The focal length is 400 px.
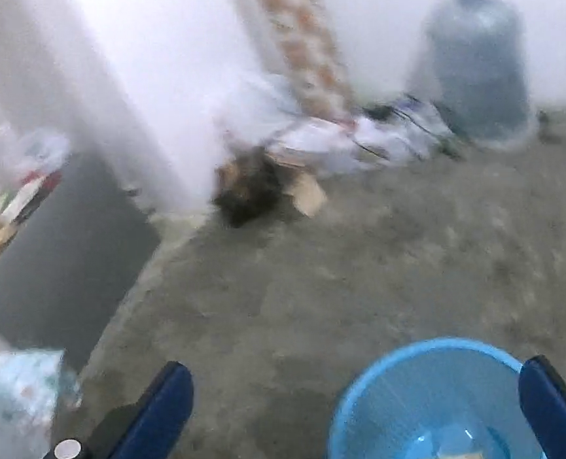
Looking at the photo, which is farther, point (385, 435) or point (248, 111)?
point (248, 111)

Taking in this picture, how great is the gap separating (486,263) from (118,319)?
1.010 meters

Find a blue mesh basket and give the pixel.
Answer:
(488, 349)

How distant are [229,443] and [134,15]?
1127 mm

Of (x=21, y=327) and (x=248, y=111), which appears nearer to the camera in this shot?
(x=21, y=327)

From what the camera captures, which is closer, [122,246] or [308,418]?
[308,418]

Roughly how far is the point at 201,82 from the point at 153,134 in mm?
248

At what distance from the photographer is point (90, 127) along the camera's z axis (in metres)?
1.248

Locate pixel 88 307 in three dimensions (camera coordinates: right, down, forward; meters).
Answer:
(-0.583, 0.217, 1.080)

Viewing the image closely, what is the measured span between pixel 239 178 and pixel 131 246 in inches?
16.58

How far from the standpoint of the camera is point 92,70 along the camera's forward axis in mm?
1022

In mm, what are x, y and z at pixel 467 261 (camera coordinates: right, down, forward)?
(372, 62, 754)

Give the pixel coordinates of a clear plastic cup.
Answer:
(445, 431)

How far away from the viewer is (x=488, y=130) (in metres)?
0.959

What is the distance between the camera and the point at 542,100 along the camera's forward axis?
99.3cm

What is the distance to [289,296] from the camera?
2.945 feet

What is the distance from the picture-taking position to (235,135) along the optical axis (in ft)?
4.153

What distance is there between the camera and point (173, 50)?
3.738 ft

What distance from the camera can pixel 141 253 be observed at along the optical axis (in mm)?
1245
